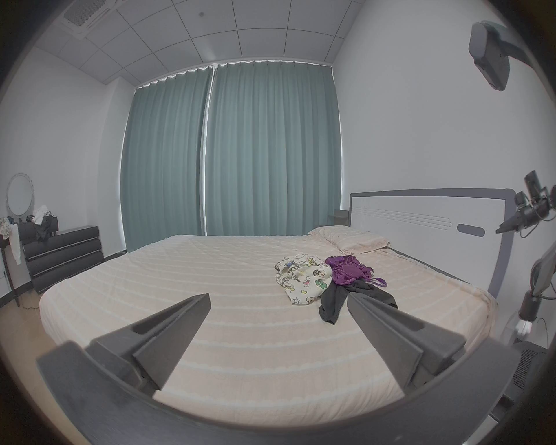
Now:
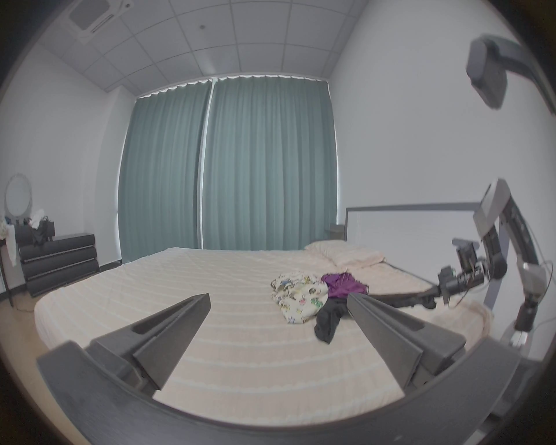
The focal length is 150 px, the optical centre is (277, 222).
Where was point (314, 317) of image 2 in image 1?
[318, 298]
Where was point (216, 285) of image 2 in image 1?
[220, 269]
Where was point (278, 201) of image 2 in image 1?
[281, 187]
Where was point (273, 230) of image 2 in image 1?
[277, 216]
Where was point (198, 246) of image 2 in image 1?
[202, 233]
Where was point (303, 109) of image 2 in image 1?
[306, 94]
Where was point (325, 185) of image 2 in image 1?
[329, 171]
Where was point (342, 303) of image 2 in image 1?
[347, 284]
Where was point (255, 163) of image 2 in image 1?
[258, 149]
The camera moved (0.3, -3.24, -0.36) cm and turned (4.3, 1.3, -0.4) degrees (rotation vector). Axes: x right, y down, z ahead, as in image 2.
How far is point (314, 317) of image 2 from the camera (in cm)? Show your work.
In image 1: (318, 298)
Lens distortion: too large to triangulate
Depth ≈ 50.4 cm
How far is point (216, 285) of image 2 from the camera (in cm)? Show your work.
In image 1: (220, 269)
Lens distortion: too large to triangulate
Depth ≈ 74.5 cm
